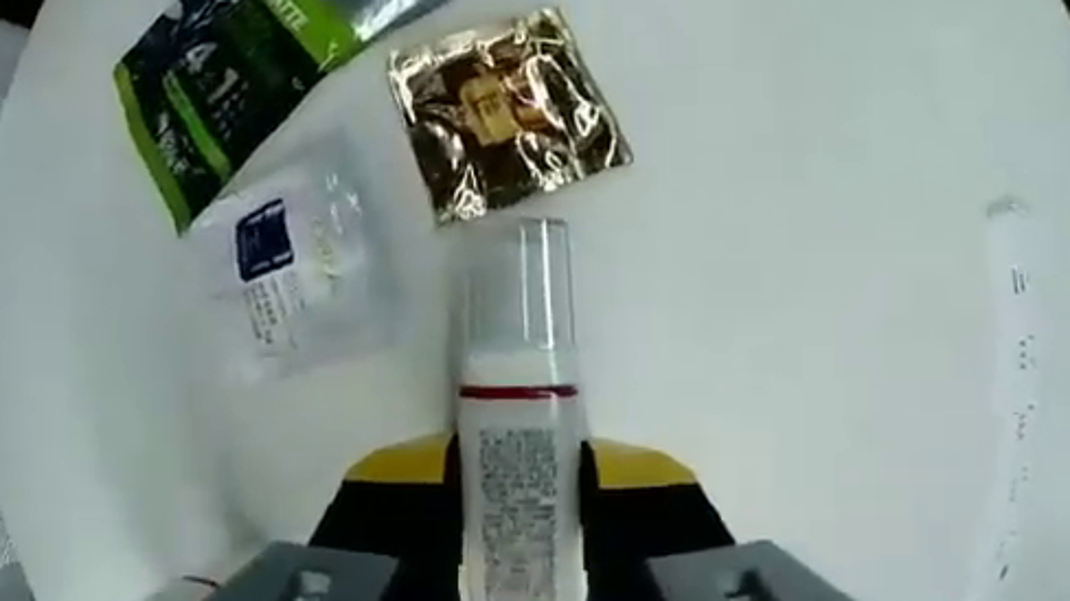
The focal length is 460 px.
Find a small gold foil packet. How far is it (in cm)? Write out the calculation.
Position in the image: (507, 112)
Edges: (413, 143), (590, 80)
Span in pixels = sqrt((590 - 413)**2 + (143 - 80)**2) = 188 px
Physical span ~ 6.1 cm
Distance = focal length * physical span / span in pixels = 460 * 6.1 / 188 = 14.9 cm
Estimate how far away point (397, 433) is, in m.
0.12
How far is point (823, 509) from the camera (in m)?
0.12
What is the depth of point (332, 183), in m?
0.14
